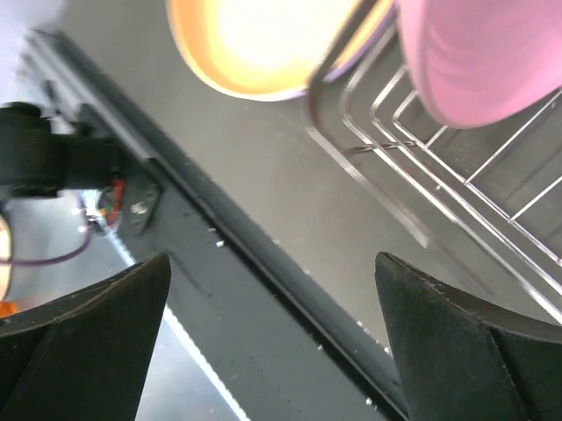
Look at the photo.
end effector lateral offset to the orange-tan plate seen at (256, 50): left by 0.6 inches
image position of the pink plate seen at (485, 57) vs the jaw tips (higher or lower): higher
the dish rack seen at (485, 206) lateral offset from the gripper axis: right by 5.1 inches
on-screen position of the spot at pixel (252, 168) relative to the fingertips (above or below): above
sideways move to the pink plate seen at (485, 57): right by 3.1 inches
